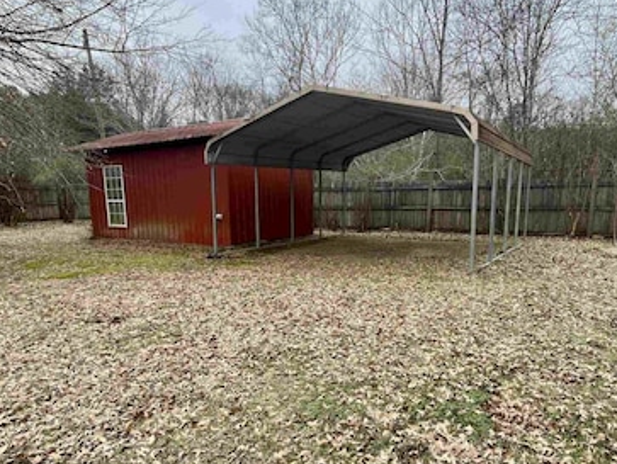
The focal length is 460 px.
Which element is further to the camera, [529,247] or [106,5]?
[529,247]

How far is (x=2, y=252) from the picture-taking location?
1054cm

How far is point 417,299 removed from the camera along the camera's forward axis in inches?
237

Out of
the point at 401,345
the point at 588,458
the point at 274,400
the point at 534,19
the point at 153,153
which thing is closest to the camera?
the point at 588,458

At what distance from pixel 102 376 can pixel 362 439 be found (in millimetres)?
2293

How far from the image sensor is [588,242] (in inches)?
456

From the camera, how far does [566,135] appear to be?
1521cm

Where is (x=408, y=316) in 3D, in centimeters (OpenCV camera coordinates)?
(119, 102, 525)

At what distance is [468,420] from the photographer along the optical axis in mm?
2947

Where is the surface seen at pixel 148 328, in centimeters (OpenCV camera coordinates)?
(-175, 109, 502)

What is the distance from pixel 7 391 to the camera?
3.57 metres

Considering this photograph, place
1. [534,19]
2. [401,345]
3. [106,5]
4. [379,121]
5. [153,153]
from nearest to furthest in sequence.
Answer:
[401,345]
[106,5]
[379,121]
[153,153]
[534,19]

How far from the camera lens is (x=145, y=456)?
268cm

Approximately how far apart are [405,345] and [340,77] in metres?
16.6

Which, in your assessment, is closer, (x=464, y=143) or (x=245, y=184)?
(x=245, y=184)

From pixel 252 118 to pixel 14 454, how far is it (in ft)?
22.0

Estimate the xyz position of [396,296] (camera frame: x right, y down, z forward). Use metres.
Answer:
(1.24, 0.92, 6.23)

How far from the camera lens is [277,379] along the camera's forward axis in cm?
367

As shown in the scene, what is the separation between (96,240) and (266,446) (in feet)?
38.3

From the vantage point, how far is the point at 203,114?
88.9 feet

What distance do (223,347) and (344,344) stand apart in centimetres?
118

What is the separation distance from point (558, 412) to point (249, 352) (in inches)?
104

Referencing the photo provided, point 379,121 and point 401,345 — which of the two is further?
point 379,121
